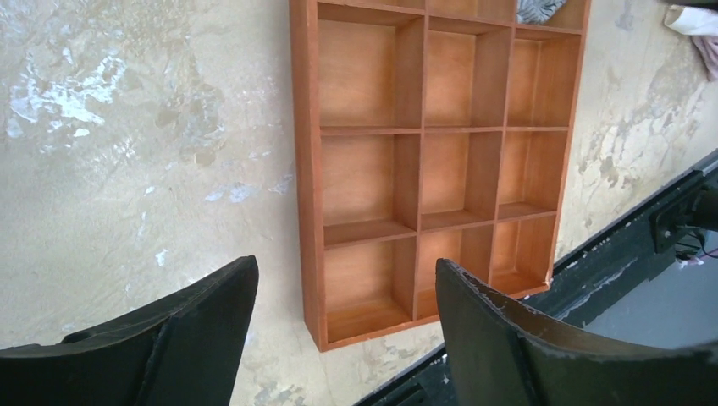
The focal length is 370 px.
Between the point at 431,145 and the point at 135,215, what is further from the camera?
the point at 431,145

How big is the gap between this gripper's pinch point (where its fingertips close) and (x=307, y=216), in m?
0.137

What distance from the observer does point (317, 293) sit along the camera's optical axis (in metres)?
0.280

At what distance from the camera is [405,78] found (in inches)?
11.57

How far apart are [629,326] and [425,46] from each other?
56.7 cm

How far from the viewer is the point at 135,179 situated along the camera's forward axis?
25.2 cm

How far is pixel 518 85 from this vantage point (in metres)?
0.369

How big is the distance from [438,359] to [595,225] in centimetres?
27.7

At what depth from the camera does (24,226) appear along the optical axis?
23.3cm

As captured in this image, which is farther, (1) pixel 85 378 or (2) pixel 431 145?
(2) pixel 431 145

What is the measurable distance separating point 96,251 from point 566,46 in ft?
1.408

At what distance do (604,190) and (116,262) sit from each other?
54.1 cm

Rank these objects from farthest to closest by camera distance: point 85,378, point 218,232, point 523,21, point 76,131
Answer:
point 523,21
point 218,232
point 76,131
point 85,378

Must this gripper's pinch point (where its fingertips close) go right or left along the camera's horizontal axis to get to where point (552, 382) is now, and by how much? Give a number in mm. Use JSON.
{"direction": "right", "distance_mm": 37}

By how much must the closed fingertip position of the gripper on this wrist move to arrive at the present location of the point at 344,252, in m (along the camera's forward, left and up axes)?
(0.186, 0.010, -0.019)

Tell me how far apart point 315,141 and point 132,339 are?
0.193 meters

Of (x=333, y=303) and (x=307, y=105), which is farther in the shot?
(x=333, y=303)

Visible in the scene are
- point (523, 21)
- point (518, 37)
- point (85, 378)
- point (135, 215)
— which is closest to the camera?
point (85, 378)

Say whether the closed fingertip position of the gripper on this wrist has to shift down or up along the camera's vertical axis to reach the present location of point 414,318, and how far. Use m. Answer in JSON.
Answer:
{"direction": "down", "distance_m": 0.077}

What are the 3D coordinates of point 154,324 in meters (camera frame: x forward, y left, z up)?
(0.079, 0.046, -0.026)

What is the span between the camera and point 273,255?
30.7 centimetres

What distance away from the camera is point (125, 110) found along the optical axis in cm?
24.0

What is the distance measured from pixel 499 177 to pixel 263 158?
20.5 cm

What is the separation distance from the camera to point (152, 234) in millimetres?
266

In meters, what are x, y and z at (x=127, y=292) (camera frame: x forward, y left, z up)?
(0.268, 0.175, -0.065)

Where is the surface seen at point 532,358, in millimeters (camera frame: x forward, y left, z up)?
(64, -30, -27)

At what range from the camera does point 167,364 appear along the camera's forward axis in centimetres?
7.9
